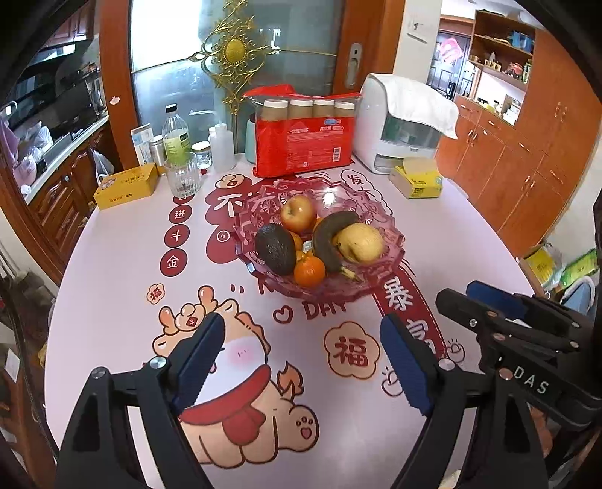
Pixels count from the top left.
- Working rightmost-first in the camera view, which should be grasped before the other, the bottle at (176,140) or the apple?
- The apple.
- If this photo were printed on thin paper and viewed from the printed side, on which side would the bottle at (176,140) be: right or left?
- Left.
